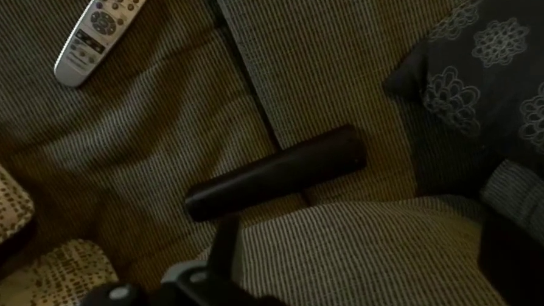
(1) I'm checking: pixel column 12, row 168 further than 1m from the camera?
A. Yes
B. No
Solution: B. No
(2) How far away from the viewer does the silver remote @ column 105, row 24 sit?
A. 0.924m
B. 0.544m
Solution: B. 0.544m
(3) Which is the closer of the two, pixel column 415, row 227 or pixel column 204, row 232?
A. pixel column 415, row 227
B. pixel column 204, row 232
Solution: A. pixel column 415, row 227
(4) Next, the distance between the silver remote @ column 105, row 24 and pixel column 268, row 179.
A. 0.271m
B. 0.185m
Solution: A. 0.271m
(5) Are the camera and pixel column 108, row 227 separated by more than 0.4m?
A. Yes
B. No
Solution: A. Yes
